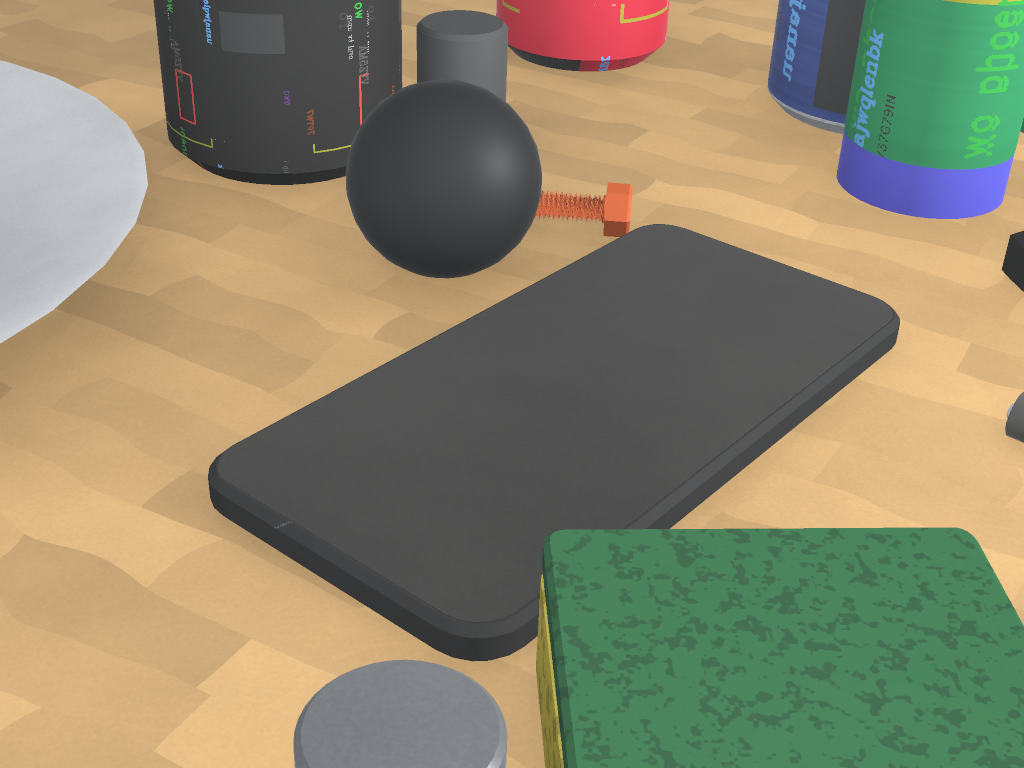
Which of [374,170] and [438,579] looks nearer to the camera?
[438,579]

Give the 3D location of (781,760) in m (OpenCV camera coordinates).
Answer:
(0.034, 0.048, 0.173)

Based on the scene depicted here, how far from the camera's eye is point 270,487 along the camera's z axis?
9.93 inches

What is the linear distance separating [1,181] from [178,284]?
6.5 centimetres

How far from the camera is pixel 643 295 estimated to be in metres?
0.321

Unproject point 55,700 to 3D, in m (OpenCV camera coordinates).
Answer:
(-0.072, 0.050, 0.216)

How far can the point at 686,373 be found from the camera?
0.292 m

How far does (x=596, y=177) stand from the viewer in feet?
1.313

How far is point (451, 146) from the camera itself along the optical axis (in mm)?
312

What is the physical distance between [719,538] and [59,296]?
0.157 m

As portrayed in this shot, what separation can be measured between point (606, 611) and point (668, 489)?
6.4cm

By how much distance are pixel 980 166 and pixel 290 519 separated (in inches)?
9.07

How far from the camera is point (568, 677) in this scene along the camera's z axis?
0.184 m

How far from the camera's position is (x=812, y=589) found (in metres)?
0.201

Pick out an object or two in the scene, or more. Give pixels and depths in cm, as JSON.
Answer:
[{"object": "phone", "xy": [548, 429], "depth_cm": 27.2}]

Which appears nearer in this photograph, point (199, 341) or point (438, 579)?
point (438, 579)

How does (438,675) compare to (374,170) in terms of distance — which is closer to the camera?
(438,675)

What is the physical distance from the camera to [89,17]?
513 millimetres
